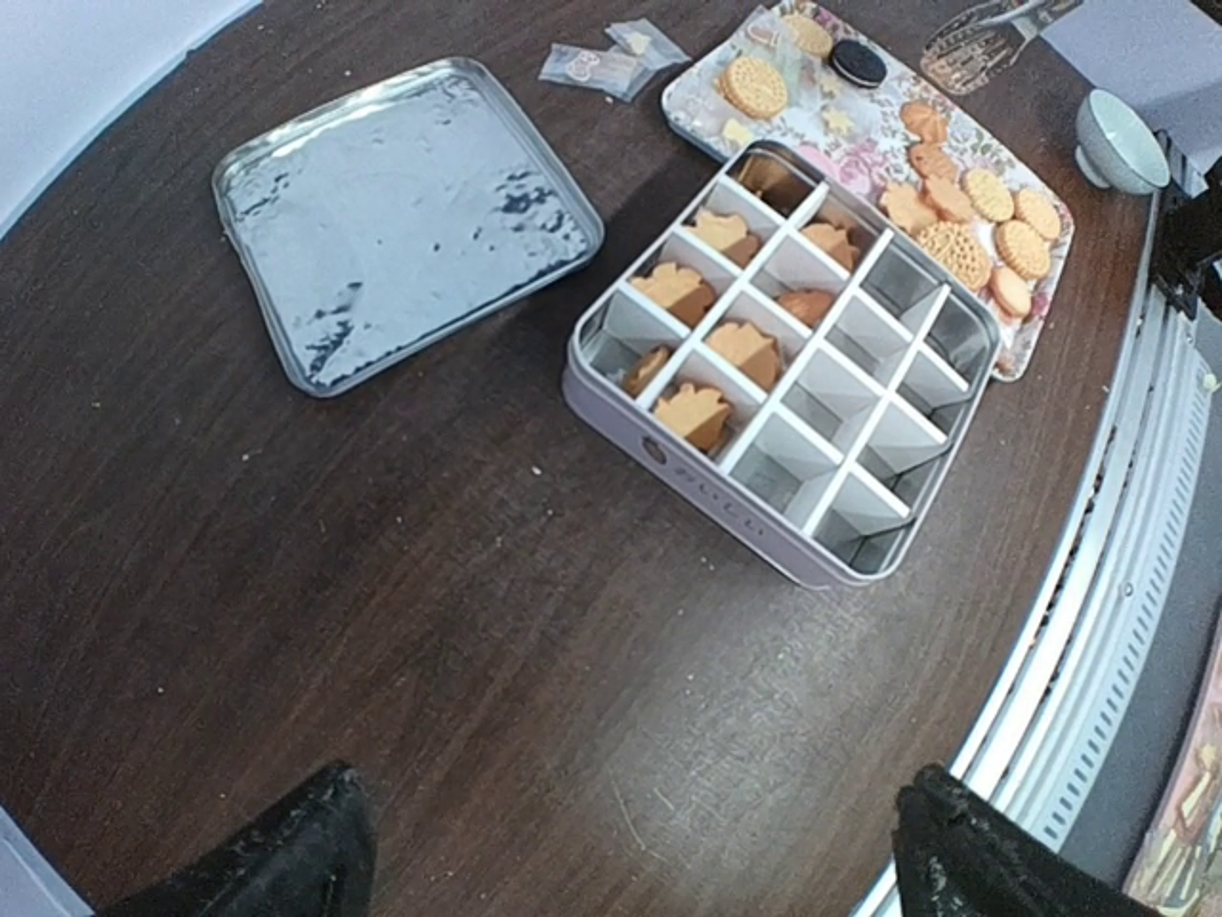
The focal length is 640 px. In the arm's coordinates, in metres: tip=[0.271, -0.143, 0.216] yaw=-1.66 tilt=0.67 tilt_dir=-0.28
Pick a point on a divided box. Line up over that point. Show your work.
Divided box: pixel (825, 467)
Spot straight below the gripper: (568, 691)
Gap right in the picture ≈ 0.116 m
Gap up in the picture ≈ 0.105 m
Picture right, in the arm's axes = (cos(yaw), sin(yaw)) = (cos(-1.66), sin(-1.66)) = (-0.089, -0.996)
Picture up, in the arm's axes = (-sin(yaw), cos(yaw)) = (0.996, -0.089)
Move = gap right × picture right + gap up × picture up = 0.116 × (-0.089, -0.996) + 0.105 × (0.996, -0.089) = (0.094, -0.125) m
Goal = tip + move = (0.271, -0.143) + (0.094, -0.125) = (0.365, -0.268) m
Length of the move = √(0.094² + (-0.125)²) = 0.156 m
Lined up before moving (within 0.02 m)? 0.156 ≥ 0.02, so no
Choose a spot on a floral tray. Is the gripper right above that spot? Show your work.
Floral tray: pixel (846, 128)
Spot straight below the gripper: (568, 691)
Gap right in the picture ≈ 0.180 m
Gap up in the picture ≈ 0.363 m
Picture right, in the arm's axes = (cos(yaw), sin(yaw)) = (cos(-1.66), sin(-1.66)) = (-0.089, -0.996)
Picture up, in the arm's axes = (-sin(yaw), cos(yaw)) = (0.996, -0.089)
Move = gap right × picture right + gap up × picture up = 0.180 × (-0.089, -0.996) + 0.363 × (0.996, -0.089) = (0.346, -0.212) m
Goal = tip + move = (0.271, -0.143) + (0.346, -0.212) = (0.617, -0.355) m
Length of the move = √(0.346² + (-0.212)²) = 0.406 m
Lined up (within 0.02 m)? 0.406 ≥ 0.02, so no
